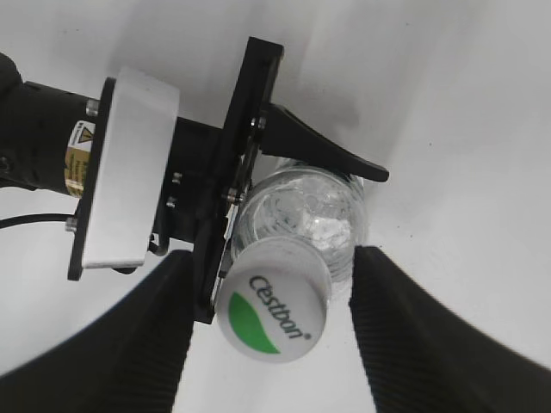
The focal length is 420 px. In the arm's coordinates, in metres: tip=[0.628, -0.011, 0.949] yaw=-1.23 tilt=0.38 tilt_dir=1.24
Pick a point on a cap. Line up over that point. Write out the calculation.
Cap: pixel (273, 311)
Where the gripper would land: (273, 279)
Error right in the image ≈ 0.011 m
Error up in the image ≈ 0.010 m, ignoring height (the point only appears below the landing spot because of the viewpoint)
Image right, in the arm's axes = (cos(yaw), sin(yaw)) = (cos(-1.23), sin(-1.23)) = (0.334, -0.942)
Image up, in the arm's axes = (-sin(yaw), cos(yaw)) = (0.942, 0.334)
Move = error right × image right + error up × image up = 0.011 × (0.334, -0.942) + 0.010 × (0.942, 0.334) = (0.013, -0.007) m
New position = tip + move = (0.628, -0.011) + (0.013, -0.007) = (0.641, -0.018) m
Length of the move = √(0.013² + (-0.007)²) = 0.015 m
Lined up already (within 0.02 m)? 0.015 < 0.02, so yes
